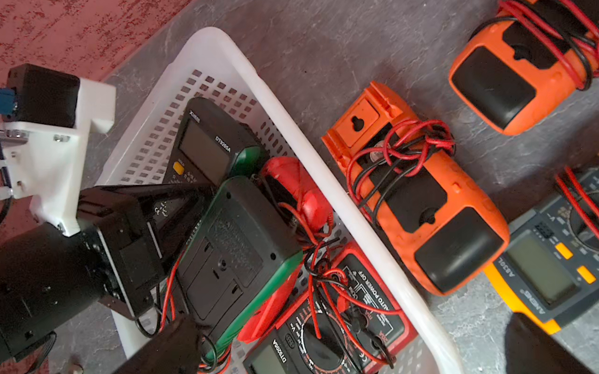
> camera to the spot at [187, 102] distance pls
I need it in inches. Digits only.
13.7
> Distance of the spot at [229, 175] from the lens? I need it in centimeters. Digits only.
30.7
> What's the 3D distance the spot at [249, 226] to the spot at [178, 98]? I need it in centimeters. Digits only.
16.3
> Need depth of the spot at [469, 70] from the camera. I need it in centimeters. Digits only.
22.1
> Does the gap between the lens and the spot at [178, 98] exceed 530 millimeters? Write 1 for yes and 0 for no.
0
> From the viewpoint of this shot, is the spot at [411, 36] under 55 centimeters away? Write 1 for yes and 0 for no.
1
